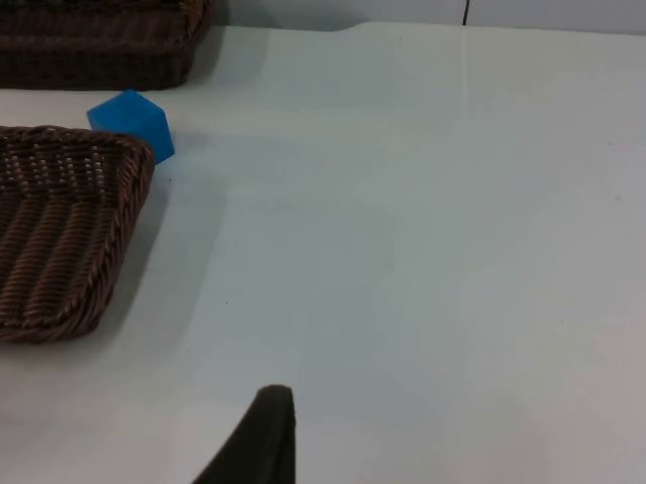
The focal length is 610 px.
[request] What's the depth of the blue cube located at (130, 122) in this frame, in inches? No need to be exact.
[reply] approximately 21 in
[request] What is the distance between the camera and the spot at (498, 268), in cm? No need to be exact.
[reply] approximately 49 cm
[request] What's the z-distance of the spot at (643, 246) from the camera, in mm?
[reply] approximately 505 mm
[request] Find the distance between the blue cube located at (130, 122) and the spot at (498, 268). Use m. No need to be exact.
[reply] approximately 0.33 m
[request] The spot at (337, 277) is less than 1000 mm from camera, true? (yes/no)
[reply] yes
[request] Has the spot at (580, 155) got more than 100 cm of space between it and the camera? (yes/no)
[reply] no
